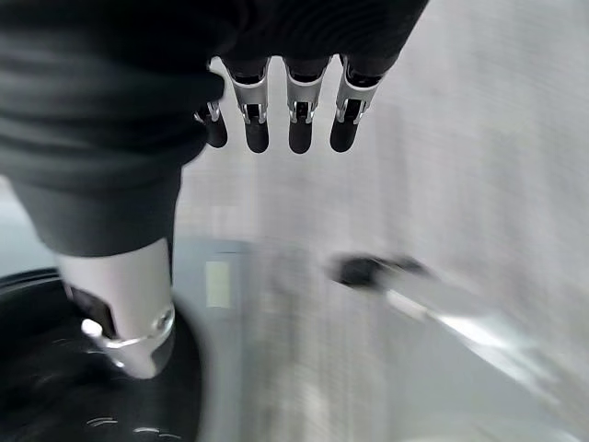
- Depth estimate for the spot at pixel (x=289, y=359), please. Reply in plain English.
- Seen from the camera, the spot at pixel (x=289, y=359) lies at a depth of 624 mm.
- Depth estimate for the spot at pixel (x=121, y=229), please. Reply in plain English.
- Seen from the camera, the spot at pixel (x=121, y=229) lies at a depth of 60 mm.
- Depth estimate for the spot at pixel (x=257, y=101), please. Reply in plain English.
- Seen from the camera, the spot at pixel (x=257, y=101) lies at a depth of 148 mm.
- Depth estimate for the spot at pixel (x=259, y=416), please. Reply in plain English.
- Seen from the camera, the spot at pixel (x=259, y=416) lies at a depth of 637 mm.
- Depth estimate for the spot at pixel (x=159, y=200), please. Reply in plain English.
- Seen from the camera, the spot at pixel (x=159, y=200) lies at a depth of 63 mm.
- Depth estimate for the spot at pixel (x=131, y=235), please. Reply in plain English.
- Seen from the camera, the spot at pixel (x=131, y=235) lies at a depth of 62 mm.
